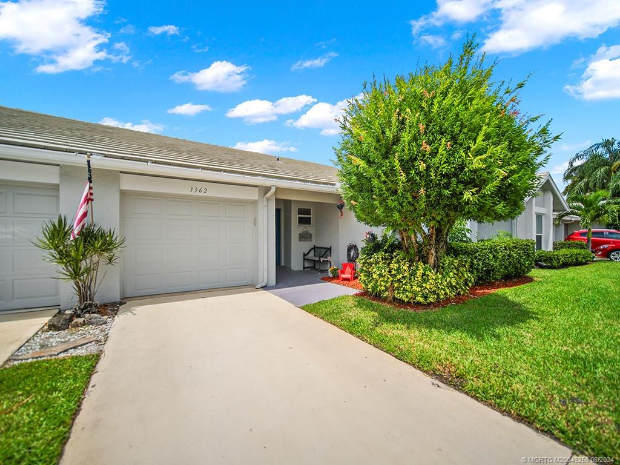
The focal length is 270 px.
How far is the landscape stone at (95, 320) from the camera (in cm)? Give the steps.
Edges: (84, 319), (106, 319)
Actual size ≈ 38.5 cm
Size in the image = 106 - 84 = 22 px
Depth = focal length · actual size / size in the image = 270 · 38.5 / 22 = 472.5 cm
